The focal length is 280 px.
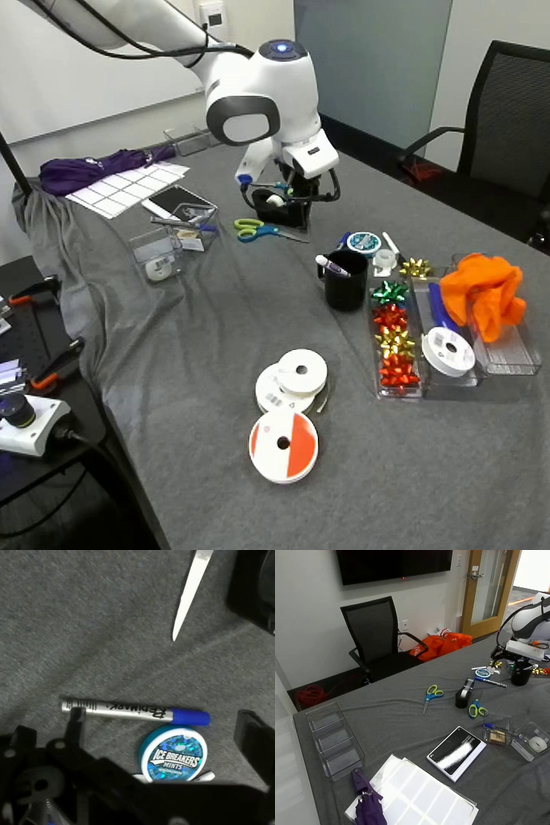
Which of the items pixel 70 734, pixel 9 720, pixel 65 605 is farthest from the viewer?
pixel 9 720

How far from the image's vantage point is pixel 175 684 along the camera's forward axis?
30.2cm

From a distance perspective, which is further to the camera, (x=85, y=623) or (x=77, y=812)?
(x=85, y=623)

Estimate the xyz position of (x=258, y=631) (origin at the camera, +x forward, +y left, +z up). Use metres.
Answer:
(0.308, -0.126, 0.059)

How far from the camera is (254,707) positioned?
347 mm

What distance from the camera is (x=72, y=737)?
0.401ft

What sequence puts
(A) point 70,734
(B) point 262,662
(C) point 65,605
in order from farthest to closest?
(B) point 262,662
(C) point 65,605
(A) point 70,734

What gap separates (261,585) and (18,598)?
0.636ft

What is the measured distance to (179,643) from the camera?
0.285m

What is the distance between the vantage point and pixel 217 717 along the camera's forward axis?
336 millimetres

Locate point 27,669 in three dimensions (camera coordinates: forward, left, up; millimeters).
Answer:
(248, 101, 16)

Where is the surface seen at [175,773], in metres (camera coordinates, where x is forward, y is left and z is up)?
(0.318, -0.042, -0.096)

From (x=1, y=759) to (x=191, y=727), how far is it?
0.258 m

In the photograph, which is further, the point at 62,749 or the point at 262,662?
the point at 262,662

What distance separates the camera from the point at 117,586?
0.809 feet

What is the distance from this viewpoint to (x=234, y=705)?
336 mm

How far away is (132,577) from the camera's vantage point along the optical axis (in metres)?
0.248

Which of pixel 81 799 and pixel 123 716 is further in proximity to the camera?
pixel 123 716

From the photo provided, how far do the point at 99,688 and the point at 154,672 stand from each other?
0.058 m

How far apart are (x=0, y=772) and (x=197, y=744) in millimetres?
252

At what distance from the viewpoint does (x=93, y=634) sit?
255 mm

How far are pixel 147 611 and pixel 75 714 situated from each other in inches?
6.00
